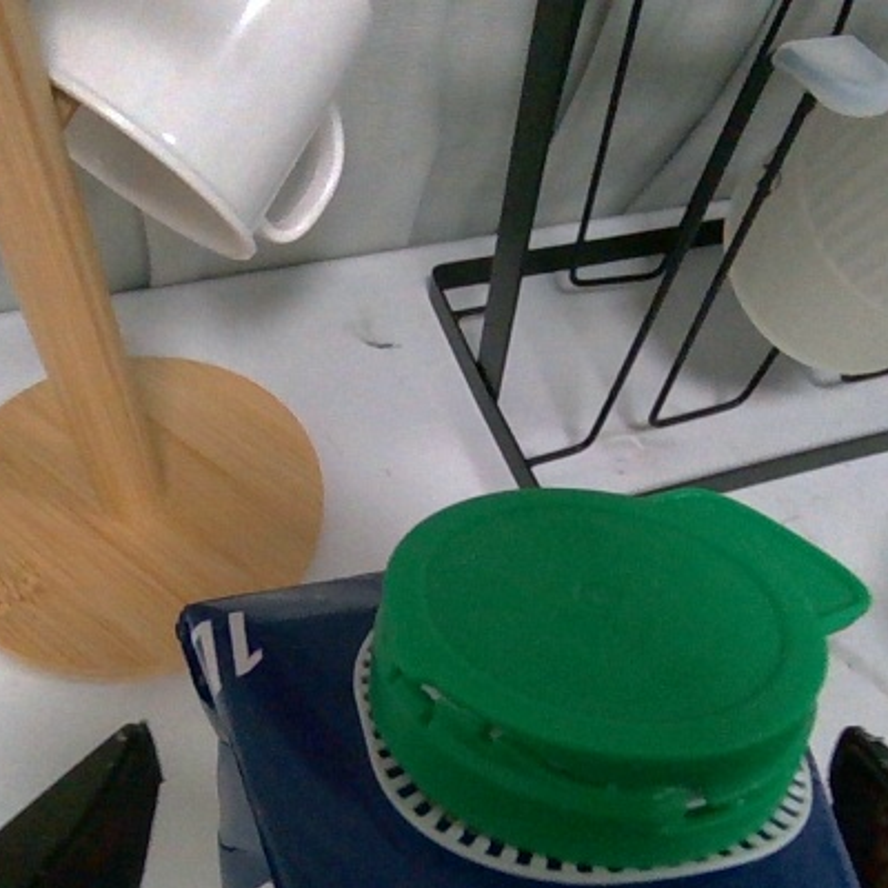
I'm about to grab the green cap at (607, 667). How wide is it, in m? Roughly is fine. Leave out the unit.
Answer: 0.03
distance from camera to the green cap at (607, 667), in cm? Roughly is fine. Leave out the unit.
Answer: 6
